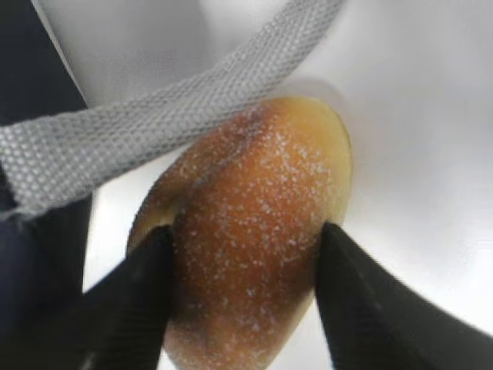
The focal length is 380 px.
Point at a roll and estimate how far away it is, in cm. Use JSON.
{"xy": [254, 255], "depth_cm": 10.0}
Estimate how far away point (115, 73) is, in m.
0.210
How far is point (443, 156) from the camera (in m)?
0.127
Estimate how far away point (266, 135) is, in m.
0.109
